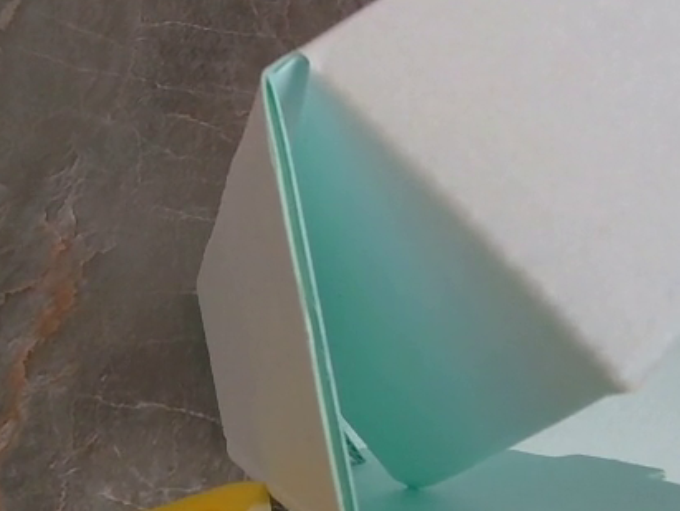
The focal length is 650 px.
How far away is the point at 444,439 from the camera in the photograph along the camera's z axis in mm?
72

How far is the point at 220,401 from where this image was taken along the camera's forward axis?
0.486 ft

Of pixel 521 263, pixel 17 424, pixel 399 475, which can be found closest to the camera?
pixel 521 263

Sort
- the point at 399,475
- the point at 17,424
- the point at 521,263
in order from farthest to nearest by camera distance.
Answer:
the point at 17,424 > the point at 399,475 > the point at 521,263

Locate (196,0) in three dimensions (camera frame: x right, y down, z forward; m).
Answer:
(-0.037, -0.065, 0.171)

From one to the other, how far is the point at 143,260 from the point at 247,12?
7.2 cm

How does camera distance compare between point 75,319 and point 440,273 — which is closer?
point 440,273

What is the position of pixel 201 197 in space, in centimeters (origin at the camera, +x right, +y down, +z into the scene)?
(-3.4, -1.4, 16.2)

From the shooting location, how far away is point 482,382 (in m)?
0.061

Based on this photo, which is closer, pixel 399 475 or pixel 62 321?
pixel 399 475

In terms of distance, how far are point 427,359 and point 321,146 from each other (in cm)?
2.4

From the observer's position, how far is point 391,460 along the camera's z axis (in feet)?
0.284

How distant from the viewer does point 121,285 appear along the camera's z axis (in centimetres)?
15.2

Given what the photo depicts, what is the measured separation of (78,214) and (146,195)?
0.015 m

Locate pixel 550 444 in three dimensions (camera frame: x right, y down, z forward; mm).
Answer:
(60, 54, 181)

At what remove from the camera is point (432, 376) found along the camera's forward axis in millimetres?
67

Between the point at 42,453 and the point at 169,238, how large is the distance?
0.054 meters

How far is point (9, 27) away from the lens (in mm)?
156

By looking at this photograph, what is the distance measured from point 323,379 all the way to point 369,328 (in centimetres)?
1.3

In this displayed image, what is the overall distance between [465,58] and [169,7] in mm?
132

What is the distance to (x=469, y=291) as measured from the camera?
0.056 metres

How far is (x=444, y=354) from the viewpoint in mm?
63

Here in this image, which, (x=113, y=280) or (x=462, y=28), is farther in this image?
(x=113, y=280)
